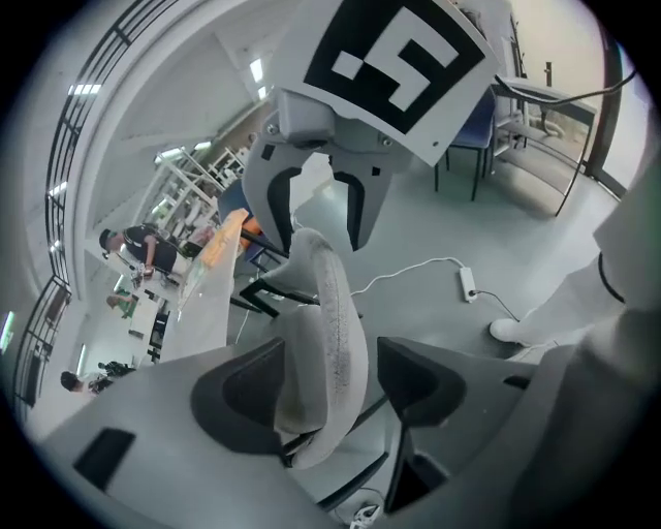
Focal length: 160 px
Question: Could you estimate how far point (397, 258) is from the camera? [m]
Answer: 0.996 meters

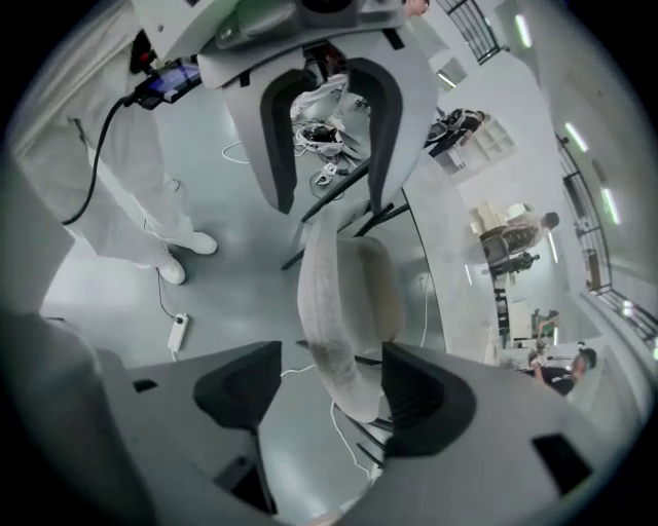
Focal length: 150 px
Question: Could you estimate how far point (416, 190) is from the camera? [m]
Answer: 0.362 meters

